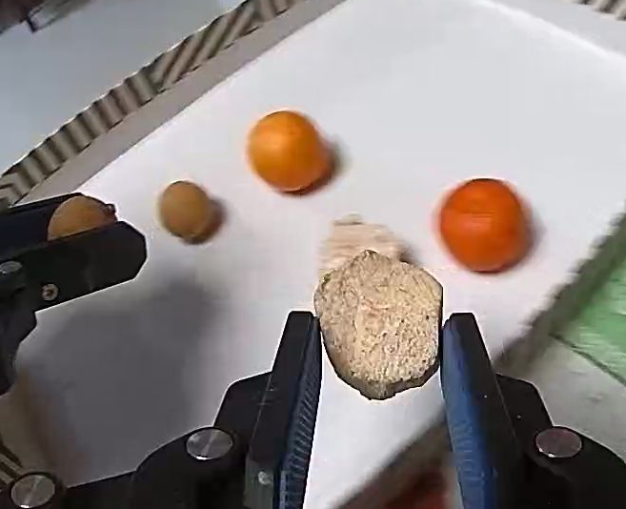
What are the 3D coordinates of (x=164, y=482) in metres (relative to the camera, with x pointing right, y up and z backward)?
(-0.021, -0.032, -0.075)

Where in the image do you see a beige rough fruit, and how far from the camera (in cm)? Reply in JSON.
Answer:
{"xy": [380, 338], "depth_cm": 11.7}

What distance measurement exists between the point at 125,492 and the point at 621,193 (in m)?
0.20

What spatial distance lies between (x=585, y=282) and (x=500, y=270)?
34 mm

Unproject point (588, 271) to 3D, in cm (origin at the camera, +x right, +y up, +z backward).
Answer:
(8.5, -0.7, -16.8)

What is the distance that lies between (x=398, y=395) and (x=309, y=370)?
0.09 meters

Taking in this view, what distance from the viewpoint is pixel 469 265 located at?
197mm

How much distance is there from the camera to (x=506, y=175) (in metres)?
0.23

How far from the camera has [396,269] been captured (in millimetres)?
124

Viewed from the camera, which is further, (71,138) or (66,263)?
(71,138)

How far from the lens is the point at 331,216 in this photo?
9.37 inches

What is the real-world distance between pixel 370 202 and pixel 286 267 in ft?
0.14

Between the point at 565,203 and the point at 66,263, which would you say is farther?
the point at 565,203

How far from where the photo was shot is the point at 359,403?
0.619 ft

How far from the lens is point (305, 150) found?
0.23 metres

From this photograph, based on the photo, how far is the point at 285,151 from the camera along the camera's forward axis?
0.762 ft

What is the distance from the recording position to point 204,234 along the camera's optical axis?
0.25 meters
